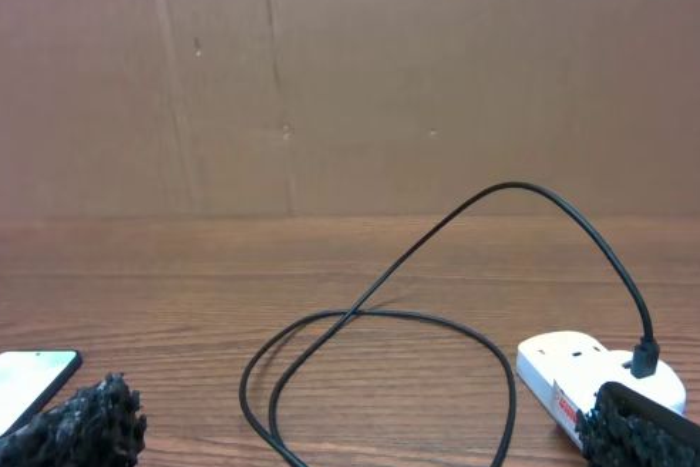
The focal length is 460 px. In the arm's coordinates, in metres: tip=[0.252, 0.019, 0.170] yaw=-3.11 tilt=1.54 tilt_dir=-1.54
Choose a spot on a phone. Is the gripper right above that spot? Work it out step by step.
Phone: at (14, 385)
Going straight down, the gripper lands: below the picture
Error right in the picture ≈ -0.285 m
Error up in the picture ≈ 0.193 m
Picture right, in the arm's axes = (cos(yaw), sin(yaw)) = (cos(-3.11), sin(-3.11)) = (-1.000, -0.032)
Picture up, in the arm's axes = (-sin(yaw), cos(yaw)) = (0.032, -1.000)
Move = error right · picture right + error up · picture up = -0.285 · (-1.000, -0.032) + 0.193 · (0.032, -1.000) = (0.291, -0.184) m
Target = tip + move = (0.252, 0.019) + (0.291, -0.184) = (0.543, -0.165) m
Distance to move = √(0.291² + (-0.184)²) = 0.344 m
Lined up (within 0.02 m)? 0.344 ≥ 0.02, so no
